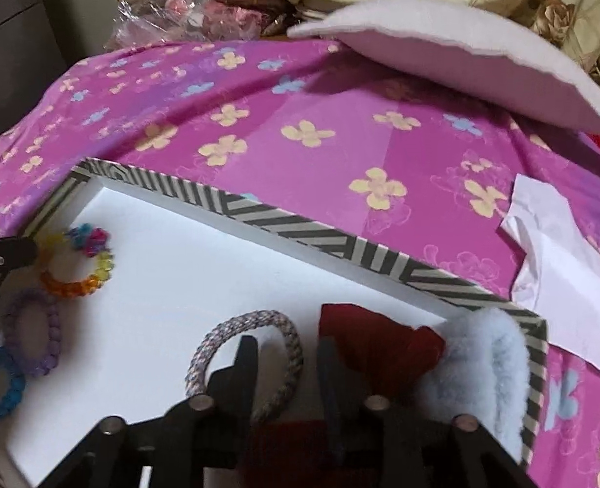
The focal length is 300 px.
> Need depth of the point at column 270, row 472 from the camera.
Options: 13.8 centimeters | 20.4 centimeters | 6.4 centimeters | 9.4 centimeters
9.4 centimeters
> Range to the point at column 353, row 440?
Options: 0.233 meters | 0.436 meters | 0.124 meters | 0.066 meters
0.066 meters
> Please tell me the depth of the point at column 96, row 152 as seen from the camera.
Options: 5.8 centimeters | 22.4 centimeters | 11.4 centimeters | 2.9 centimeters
22.4 centimeters
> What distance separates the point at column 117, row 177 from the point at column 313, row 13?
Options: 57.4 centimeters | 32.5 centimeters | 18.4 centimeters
57.4 centimeters
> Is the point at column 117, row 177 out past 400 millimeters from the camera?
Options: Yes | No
No
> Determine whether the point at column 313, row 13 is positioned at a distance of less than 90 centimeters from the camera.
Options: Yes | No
Yes
